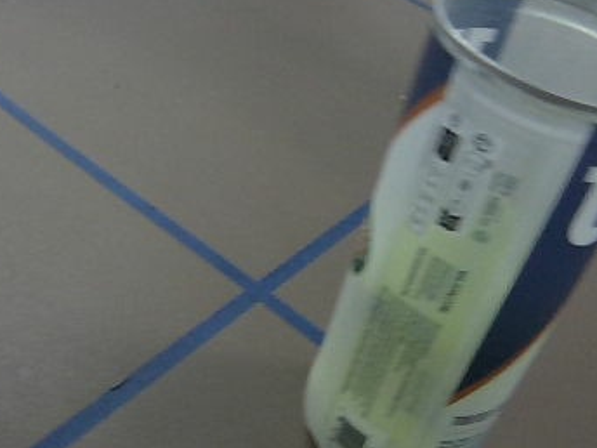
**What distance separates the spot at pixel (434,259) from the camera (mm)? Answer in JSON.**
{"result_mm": 268}

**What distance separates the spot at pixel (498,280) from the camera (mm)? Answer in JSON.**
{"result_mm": 263}

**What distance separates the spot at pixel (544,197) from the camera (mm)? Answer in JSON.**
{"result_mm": 241}

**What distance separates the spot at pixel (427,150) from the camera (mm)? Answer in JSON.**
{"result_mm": 254}

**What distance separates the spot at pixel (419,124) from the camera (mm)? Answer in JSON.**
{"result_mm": 255}

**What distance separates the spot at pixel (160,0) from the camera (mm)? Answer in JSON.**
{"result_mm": 641}

